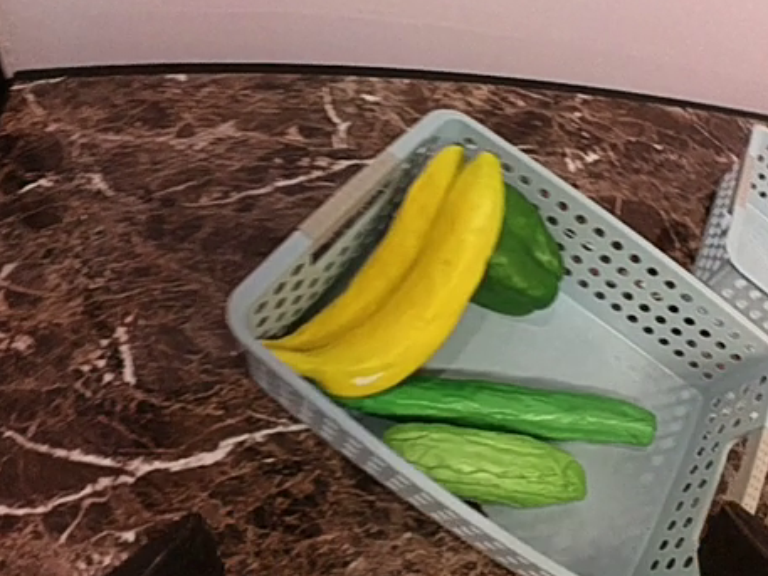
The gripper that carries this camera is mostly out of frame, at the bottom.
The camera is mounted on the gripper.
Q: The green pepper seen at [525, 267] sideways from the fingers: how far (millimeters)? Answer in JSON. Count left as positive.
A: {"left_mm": -42}
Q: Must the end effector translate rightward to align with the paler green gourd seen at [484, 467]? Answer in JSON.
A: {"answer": true}
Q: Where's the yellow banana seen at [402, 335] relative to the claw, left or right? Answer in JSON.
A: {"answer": "left"}
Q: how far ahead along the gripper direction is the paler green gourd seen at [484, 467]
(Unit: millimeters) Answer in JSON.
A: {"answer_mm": 153}
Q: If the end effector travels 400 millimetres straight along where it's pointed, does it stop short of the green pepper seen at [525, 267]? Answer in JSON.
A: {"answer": false}
